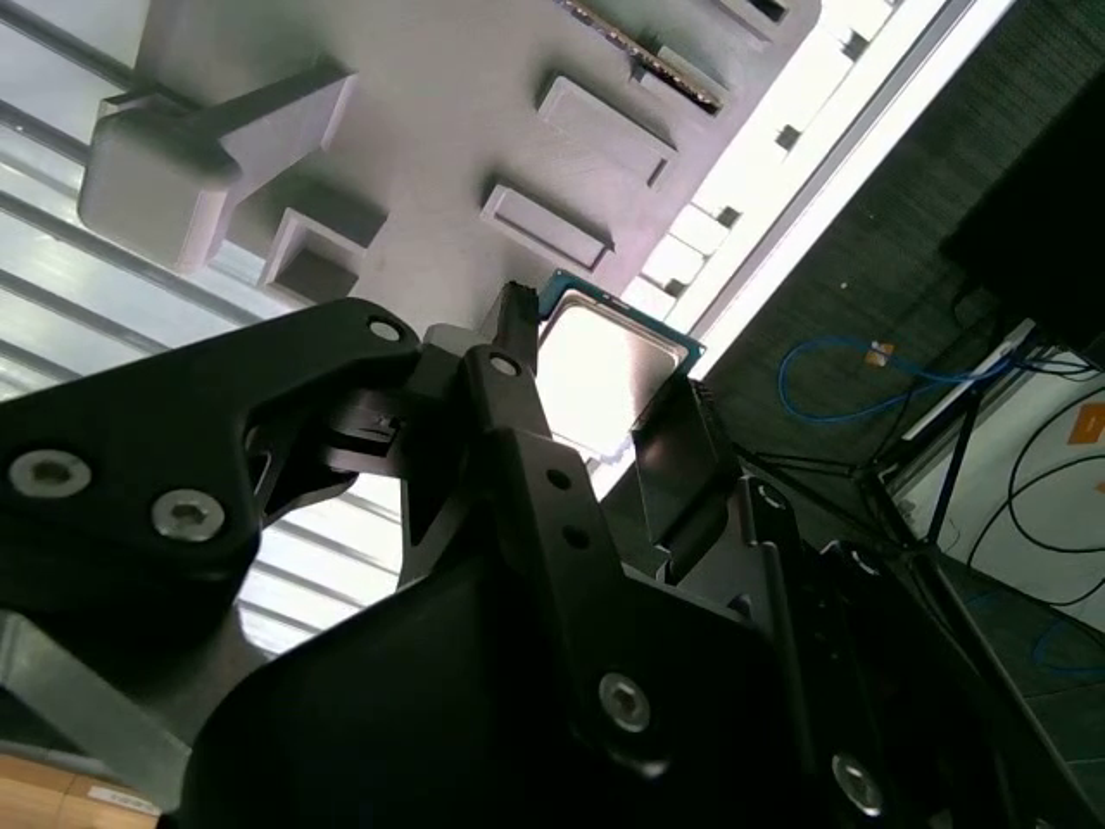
Taking the grey fixture block seen at (570, 107) as the reference, is the grey holder seen at (166, 180) farther or closer from the camera's point of view?
=> closer
which way would the grey holder seen at (166, 180) have to go, left or right, to be in the middle of the frame horizontally?
=> right
Would getting the grey holder seen at (166, 180) to the grey fixture plate seen at (442, 121) involve moving it closer to the camera or farther from the camera?
=> farther
Is the grey fixture block seen at (570, 107) wider than 2.8 cm across? Write 1 for yes and 0 for no.
=> 0
Which horizontal direction does the grey holder seen at (166, 180) take toward the grey fixture plate seen at (442, 121) in this image, right or left?
=> right
